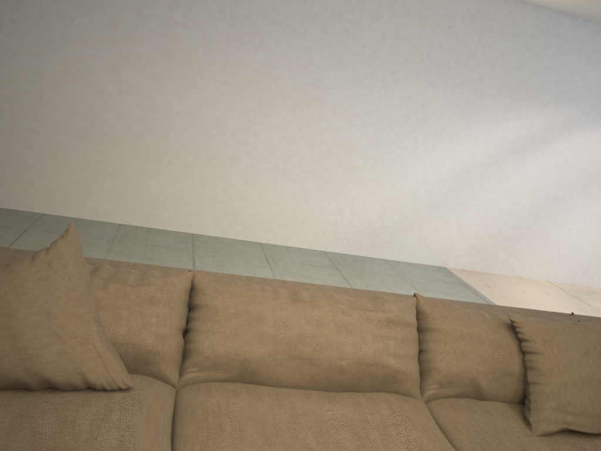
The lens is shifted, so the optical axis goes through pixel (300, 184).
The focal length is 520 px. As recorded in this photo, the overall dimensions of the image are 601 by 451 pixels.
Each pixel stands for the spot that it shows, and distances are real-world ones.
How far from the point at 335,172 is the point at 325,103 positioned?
604 millimetres

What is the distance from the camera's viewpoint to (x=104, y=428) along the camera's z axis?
125 cm

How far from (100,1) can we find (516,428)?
3.81m

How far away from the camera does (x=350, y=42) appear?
4352 mm

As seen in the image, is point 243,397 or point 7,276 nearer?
point 7,276

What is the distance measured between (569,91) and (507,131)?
2.34 feet

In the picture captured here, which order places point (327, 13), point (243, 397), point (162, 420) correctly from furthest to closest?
1. point (327, 13)
2. point (243, 397)
3. point (162, 420)

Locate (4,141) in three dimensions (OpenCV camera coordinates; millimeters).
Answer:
(-2255, -326, 3952)

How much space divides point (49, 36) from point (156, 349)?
10.6 feet

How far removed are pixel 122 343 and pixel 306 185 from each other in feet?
10.3

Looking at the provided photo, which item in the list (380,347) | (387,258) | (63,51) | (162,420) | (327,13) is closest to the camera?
(162,420)

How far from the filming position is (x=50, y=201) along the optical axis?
411 centimetres

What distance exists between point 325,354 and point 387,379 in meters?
0.23

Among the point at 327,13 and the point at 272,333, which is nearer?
the point at 272,333

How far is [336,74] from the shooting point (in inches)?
173

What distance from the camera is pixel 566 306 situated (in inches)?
176

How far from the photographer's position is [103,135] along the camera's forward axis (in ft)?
13.4

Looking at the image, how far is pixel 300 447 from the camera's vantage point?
1.34 meters

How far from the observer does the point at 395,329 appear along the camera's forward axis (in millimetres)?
1708

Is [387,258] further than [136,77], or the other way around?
[387,258]

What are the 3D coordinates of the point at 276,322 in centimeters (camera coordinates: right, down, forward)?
(-7, 42, 159)

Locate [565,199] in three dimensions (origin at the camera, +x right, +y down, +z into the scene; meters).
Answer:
(2.61, 0.15, 5.10)

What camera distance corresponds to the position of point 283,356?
5.16 ft
